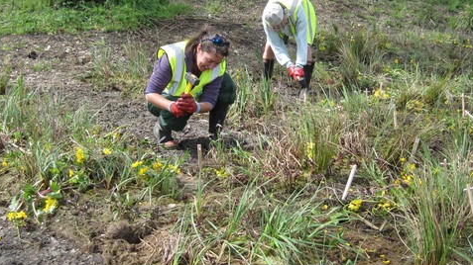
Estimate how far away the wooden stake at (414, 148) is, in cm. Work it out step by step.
Endpoints: (418, 136), (410, 163)
Real size ~ 17.1 cm
Size in the image = sqrt((418 - 410)**2 + (163 - 136)**2) = 28 px
Focal length ~ 660 px
Distance = focal length * real size / size in the image = 660 * 17.1 / 28 = 403.1 cm
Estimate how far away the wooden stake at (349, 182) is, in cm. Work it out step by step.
Endpoints: (355, 164), (343, 200)
Real size ~ 21.9 cm
Size in the image = sqrt((355 - 343)**2 + (200 - 164)**2) = 38 px
Distance = focal length * real size / size in the image = 660 * 21.9 / 38 = 380.4 cm
